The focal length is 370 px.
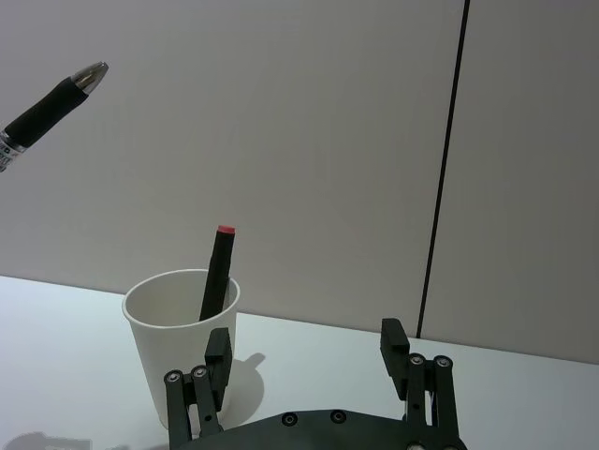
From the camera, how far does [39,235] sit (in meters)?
0.508

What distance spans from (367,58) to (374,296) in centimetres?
25.4

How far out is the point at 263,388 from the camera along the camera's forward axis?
353 mm

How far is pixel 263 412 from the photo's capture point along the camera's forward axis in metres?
0.326

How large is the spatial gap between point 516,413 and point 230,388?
26.1cm

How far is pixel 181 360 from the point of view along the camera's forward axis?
26.2 centimetres

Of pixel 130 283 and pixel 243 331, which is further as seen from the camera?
pixel 130 283

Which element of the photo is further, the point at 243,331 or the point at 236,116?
the point at 243,331

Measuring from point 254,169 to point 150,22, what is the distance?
0.592 feet

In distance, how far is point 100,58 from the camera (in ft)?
1.306

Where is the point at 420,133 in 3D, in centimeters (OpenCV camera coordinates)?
(11.9, -8.8, 35.3)

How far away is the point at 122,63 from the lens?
39.5cm

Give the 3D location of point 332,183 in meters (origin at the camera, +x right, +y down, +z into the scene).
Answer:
(0.038, -0.044, 0.390)

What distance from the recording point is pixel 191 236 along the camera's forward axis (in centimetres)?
45.5

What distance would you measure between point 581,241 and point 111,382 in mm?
477

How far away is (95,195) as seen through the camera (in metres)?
0.465

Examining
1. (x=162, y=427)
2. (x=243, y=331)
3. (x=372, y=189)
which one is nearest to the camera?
(x=162, y=427)

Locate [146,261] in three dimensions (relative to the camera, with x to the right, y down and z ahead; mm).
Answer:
(-198, 47, 484)

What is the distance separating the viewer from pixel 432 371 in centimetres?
13.9

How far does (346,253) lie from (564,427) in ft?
0.808

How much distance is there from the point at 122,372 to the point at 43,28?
14.92 inches

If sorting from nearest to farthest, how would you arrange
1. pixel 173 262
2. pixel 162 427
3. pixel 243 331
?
pixel 162 427 → pixel 243 331 → pixel 173 262

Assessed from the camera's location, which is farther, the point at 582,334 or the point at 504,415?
the point at 582,334
